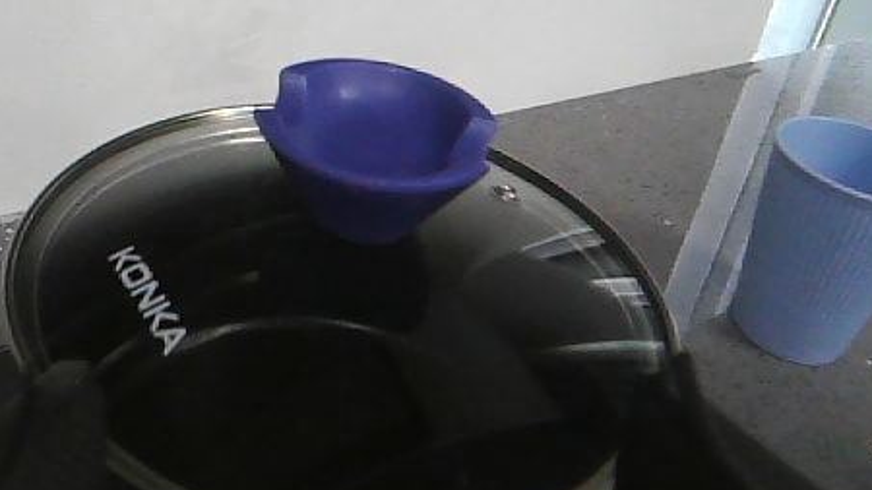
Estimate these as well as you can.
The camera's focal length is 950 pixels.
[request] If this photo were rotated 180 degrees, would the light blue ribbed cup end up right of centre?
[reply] No
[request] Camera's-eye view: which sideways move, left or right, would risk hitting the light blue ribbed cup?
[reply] Right
